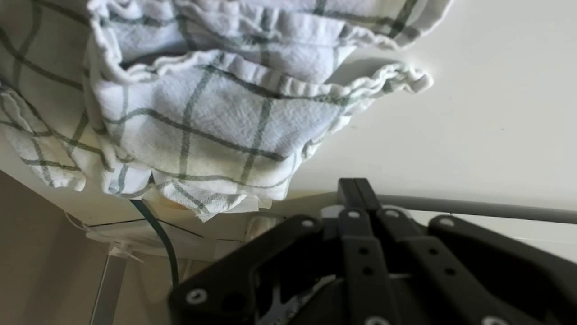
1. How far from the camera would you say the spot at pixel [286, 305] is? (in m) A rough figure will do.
0.11 m from the camera.
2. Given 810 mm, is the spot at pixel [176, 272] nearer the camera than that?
Yes
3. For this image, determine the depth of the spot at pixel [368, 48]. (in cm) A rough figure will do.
The spot at pixel [368, 48] sits about 16 cm away.
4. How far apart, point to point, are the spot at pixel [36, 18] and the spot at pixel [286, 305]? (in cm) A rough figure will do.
Roughly 17 cm in a straight line.
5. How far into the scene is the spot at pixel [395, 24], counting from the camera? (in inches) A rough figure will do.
Its depth is about 5 in.
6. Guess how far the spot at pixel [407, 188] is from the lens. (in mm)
Close to 308 mm.
